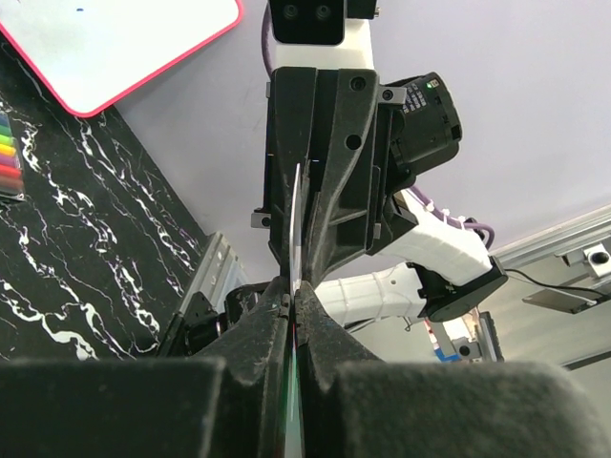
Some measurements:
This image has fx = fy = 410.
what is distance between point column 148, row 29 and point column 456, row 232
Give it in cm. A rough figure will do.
about 47 cm
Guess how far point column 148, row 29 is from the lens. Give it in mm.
about 543 mm
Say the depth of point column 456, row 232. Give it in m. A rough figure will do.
about 0.47 m
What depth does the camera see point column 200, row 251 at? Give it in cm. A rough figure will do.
about 72 cm
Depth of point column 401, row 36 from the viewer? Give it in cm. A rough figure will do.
about 64 cm
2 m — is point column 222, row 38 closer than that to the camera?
yes
